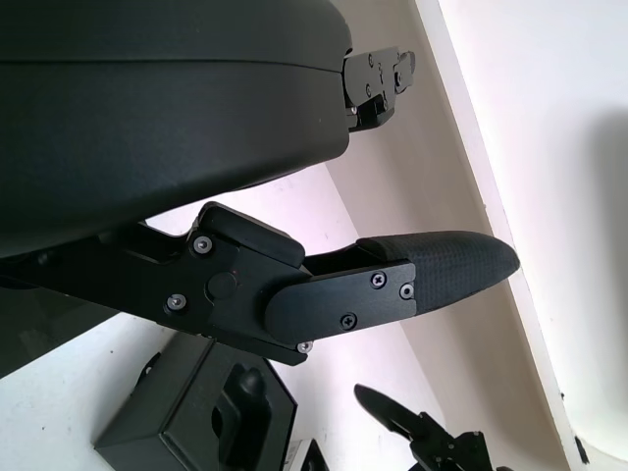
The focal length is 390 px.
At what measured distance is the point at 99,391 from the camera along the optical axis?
0.172 m

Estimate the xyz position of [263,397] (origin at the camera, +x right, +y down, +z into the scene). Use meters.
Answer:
(-0.030, 0.100, 0.232)

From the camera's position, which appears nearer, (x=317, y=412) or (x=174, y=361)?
(x=174, y=361)

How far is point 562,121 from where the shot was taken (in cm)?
46.6

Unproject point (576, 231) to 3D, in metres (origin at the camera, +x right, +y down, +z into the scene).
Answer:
(0.356, -0.002, 0.516)

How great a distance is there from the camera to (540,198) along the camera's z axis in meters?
0.509

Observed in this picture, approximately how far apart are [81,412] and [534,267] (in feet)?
1.864

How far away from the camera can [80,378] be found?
16.7 centimetres

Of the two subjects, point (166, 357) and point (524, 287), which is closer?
point (166, 357)

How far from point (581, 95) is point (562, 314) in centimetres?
31.3

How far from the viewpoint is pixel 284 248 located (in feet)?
0.256

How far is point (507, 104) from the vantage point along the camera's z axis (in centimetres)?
47.1

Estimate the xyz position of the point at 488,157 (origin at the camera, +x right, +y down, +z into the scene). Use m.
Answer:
(0.207, -0.089, 0.454)

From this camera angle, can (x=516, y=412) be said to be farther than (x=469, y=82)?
Yes

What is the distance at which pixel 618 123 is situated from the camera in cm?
45.6

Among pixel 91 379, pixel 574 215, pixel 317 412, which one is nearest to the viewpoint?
pixel 91 379

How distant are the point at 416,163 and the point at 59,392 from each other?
47.5 centimetres

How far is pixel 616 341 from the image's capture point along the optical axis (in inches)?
22.48

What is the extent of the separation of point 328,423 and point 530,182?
392 millimetres

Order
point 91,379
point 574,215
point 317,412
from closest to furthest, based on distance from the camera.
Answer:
point 91,379
point 317,412
point 574,215

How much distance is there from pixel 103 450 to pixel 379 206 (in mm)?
503

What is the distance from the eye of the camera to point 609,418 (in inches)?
24.78

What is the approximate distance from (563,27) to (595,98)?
3.58 inches
